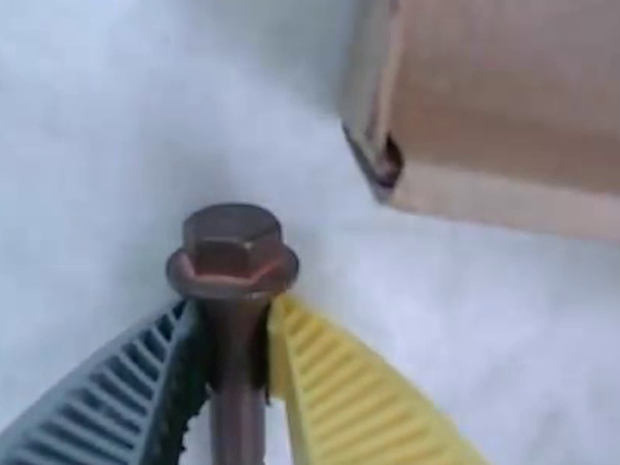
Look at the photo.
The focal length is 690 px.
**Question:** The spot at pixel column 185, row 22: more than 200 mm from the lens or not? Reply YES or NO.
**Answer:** NO

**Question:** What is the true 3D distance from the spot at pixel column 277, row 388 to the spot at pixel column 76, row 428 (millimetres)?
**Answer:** 34

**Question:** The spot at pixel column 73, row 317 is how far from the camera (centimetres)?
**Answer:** 12.6

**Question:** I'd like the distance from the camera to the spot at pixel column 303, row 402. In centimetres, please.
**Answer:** 9.9

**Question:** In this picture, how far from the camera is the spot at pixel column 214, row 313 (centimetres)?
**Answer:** 11.0

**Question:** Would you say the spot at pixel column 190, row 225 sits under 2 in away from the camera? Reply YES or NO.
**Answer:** NO

